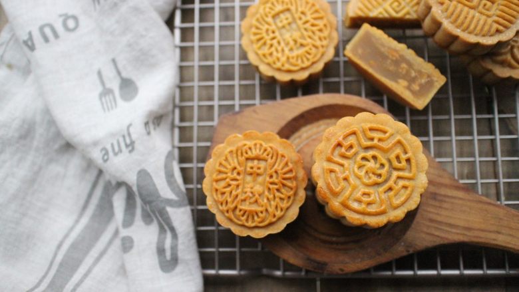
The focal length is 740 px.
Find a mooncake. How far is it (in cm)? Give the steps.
Pixel: (368, 171)
Endpoints: (317, 191), (422, 149)
Apparent size = √((422 - 317)² + (191 - 149)²) = 113 px
Actual size ≈ 6.2 cm
Distance = focal length × actual size / apparent size = 740 × 6.2 / 113 = 40.6 cm
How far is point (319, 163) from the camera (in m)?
0.41
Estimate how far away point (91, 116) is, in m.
0.46
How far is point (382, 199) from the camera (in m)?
0.40
